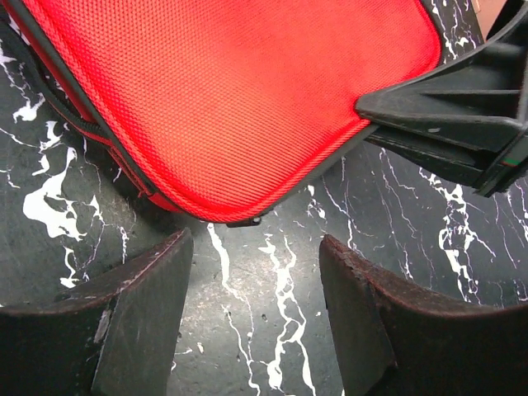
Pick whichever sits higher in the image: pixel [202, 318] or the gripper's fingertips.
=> The gripper's fingertips
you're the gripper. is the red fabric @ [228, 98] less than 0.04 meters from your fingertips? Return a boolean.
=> False
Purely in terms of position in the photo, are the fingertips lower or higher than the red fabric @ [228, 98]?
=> Lower
